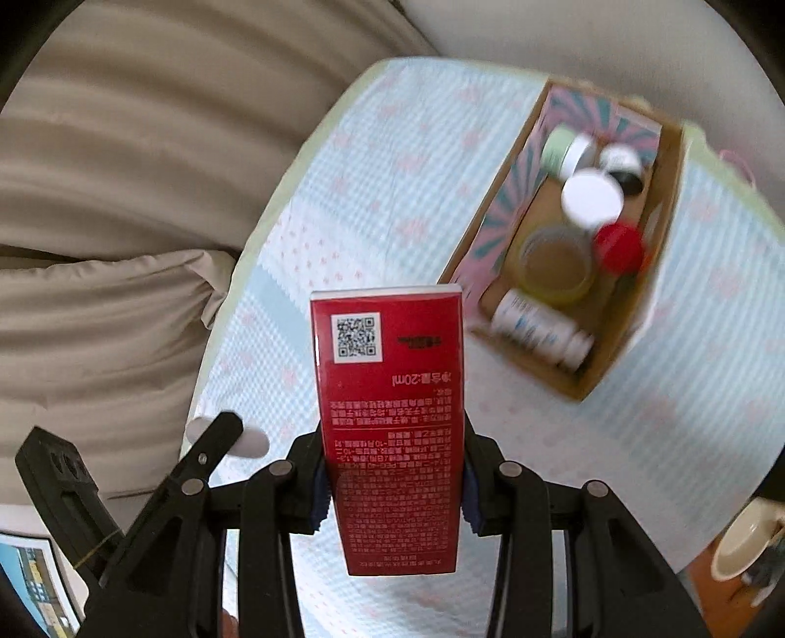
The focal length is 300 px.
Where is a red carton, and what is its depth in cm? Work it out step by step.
Pixel: (388, 348)
Opposite edges: (322, 436), (463, 428)
Apparent size = √((463 - 322)² + (436 - 428)²) = 141 px
Real size ≈ 4.2 cm
Distance = focal length × real size / apparent size = 300 × 4.2 / 141 = 8.9 cm
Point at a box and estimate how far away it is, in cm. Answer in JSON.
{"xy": [470, 260], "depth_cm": 34.0}
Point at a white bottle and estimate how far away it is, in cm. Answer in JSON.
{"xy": [552, 335], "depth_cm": 27.6}
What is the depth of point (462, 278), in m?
0.35
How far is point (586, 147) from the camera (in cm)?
23.9
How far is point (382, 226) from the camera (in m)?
0.45
